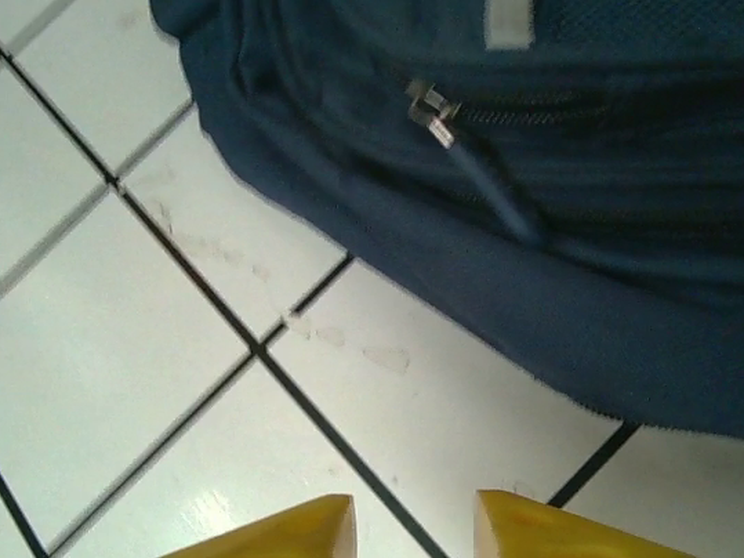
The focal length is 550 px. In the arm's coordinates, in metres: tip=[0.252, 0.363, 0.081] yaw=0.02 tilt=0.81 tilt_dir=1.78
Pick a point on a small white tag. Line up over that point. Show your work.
Small white tag: at (519, 11)
Where the gripper would land: (459, 514)
Offset right in the picture ≈ 0.026 m
Offset up in the picture ≈ 0.100 m
Picture right, in the arm's axes = (cos(yaw), sin(yaw)) = (cos(0.02), sin(0.02)) = (1.000, 0.020)
Picture up, in the arm's axes = (-sin(yaw), cos(yaw)) = (-0.020, 1.000)
Move = offset right · picture right + offset up · picture up = 0.026 · (1.000, 0.020) + 0.100 · (-0.020, 1.000) = (0.024, 0.101) m
Goal = tip + move = (0.252, 0.363) + (0.024, 0.101) = (0.276, 0.464) m
Length of the move = √(0.024² + 0.101²) = 0.104 m
Lined up to begin with (within 0.02 m)? 0.104 ≥ 0.02, so no
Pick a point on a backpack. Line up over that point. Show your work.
Backpack: at (592, 169)
Where the gripper would land: (459, 514)
Offset right in the picture ≈ 0.039 m
Offset up in the picture ≈ 0.072 m
Picture right, in the arm's axes = (cos(yaw), sin(yaw)) = (cos(0.02), sin(0.02)) = (1.000, 0.020)
Picture up, in the arm's axes = (-sin(yaw), cos(yaw)) = (-0.020, 1.000)
Move = offset right · picture right + offset up · picture up = 0.039 · (1.000, 0.020) + 0.072 · (-0.020, 1.000) = (0.038, 0.073) m
Goal = tip + move = (0.252, 0.363) + (0.038, 0.073) = (0.290, 0.436) m
Length of the move = √(0.038² + 0.073²) = 0.082 m
Lined up to begin with (within 0.02 m)? 0.082 ≥ 0.02, so no
